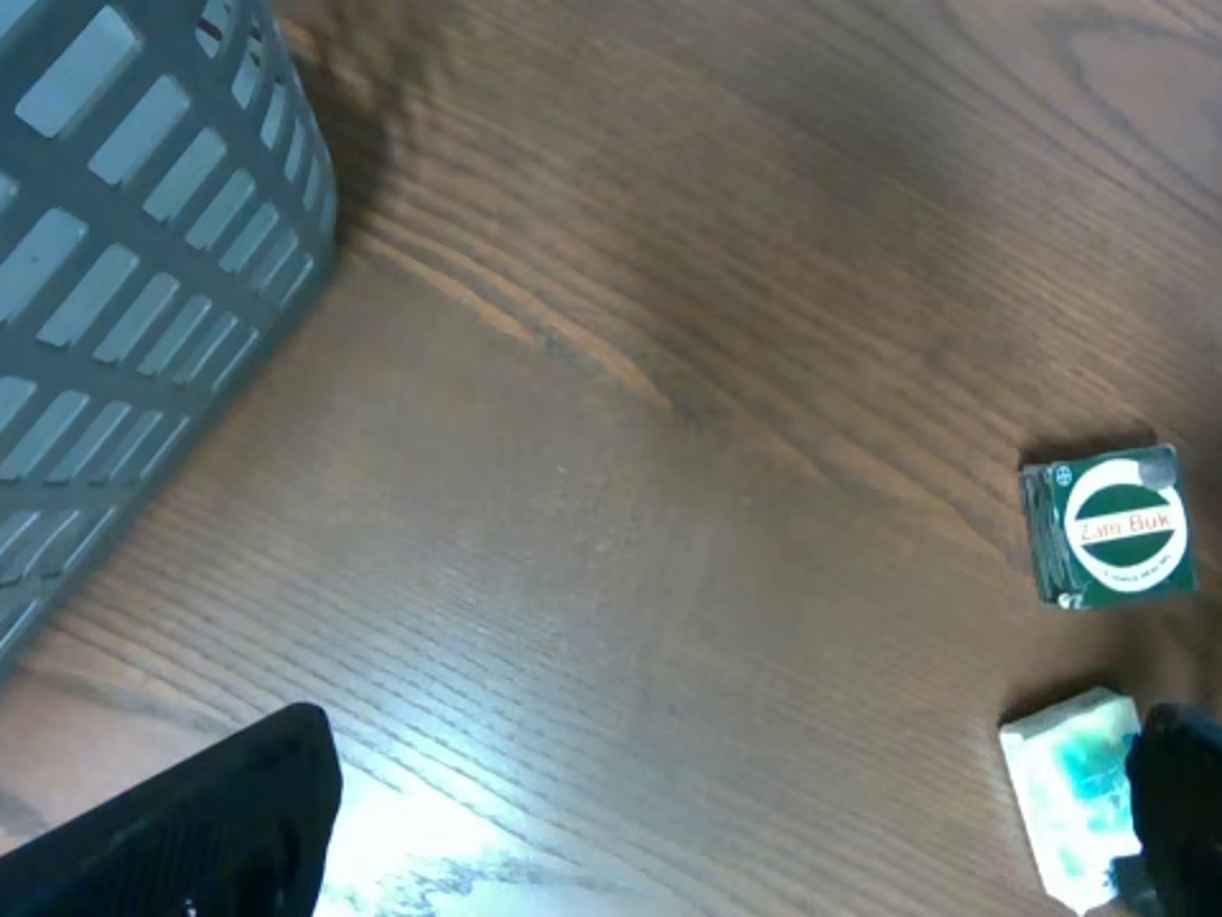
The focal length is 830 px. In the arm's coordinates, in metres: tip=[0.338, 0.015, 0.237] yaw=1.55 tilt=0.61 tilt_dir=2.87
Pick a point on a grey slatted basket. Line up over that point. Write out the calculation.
Grey slatted basket: at (123, 179)
Where the gripper would land: (616, 623)
Gap right in the picture ≈ -0.115 m
Gap up in the picture ≈ 0.103 m
Picture right, in the arm's axes = (cos(yaw), sin(yaw)) = (cos(1.55), sin(1.55)) = (0.021, 1.000)
Picture up, in the arm's axes = (-sin(yaw), cos(yaw)) = (-1.000, 0.021)
Move = gap right · picture right + gap up · picture up = -0.115 · (0.021, 1.000) + 0.103 · (-1.000, 0.021) = (-0.105, -0.113) m
Goal = tip + move = (0.338, 0.015) + (-0.105, -0.113) = (0.233, -0.098) m
Length of the move = √((-0.105)² + (-0.113)²) = 0.154 m
Already lined up (within 0.02 m)? 0.154 ≥ 0.02, so no
